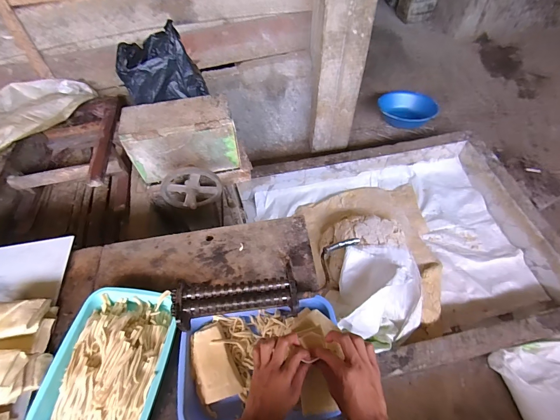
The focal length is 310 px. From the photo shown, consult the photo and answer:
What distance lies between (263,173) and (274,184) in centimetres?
9.5

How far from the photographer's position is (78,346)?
62.4cm

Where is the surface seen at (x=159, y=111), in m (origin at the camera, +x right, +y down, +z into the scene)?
(-0.384, -0.313, 0.987)

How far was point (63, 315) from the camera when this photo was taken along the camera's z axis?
70.2 centimetres

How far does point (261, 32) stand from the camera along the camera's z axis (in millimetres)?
1607

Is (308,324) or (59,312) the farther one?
(59,312)

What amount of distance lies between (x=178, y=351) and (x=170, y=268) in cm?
21.5

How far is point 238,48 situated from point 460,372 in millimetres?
1891

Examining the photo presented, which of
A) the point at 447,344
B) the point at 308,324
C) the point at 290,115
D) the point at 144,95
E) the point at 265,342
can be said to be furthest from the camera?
the point at 290,115

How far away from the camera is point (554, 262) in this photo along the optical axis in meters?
1.443

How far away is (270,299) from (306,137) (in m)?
1.778

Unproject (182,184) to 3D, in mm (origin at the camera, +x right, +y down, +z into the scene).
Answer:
(-332, -85, 1054)

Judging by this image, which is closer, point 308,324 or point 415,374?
point 308,324

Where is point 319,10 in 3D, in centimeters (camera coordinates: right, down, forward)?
(18.5, -94.7, 146.4)

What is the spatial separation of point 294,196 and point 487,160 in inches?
43.84

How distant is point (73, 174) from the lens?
4.295ft

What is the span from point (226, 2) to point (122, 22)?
1.586ft

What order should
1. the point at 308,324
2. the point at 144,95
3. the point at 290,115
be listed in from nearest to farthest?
the point at 308,324 < the point at 144,95 < the point at 290,115

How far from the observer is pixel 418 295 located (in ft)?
4.509

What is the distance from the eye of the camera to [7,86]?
1469 mm

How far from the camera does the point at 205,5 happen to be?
4.730ft

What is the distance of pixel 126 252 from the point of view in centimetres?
78.9

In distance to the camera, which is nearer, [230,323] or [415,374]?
[230,323]
